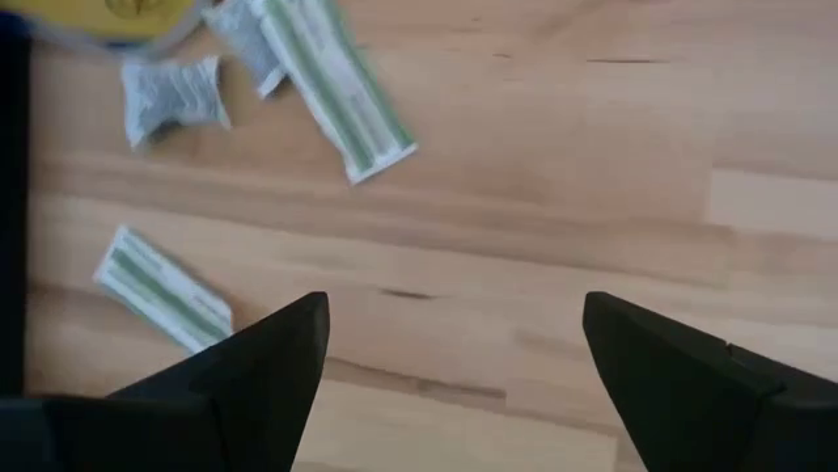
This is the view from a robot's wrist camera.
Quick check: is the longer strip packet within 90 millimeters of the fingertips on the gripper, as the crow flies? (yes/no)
no
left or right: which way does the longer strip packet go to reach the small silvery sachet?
left
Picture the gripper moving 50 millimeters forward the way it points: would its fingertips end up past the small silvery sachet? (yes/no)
no
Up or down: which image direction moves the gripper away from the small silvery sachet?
down
